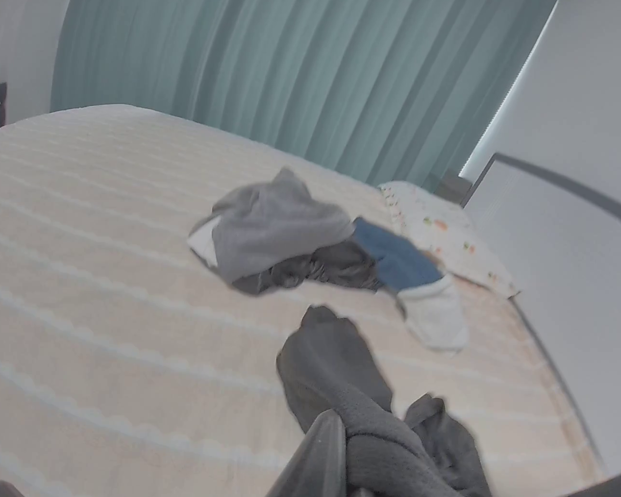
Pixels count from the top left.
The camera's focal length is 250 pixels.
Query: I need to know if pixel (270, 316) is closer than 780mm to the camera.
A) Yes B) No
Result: A
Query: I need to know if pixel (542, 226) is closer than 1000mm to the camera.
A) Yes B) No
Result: A
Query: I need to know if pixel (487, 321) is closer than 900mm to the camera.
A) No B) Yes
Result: B
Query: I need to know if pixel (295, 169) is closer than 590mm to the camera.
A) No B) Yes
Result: A
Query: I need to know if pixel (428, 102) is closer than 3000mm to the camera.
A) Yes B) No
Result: A
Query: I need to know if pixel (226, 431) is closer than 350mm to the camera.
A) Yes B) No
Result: A
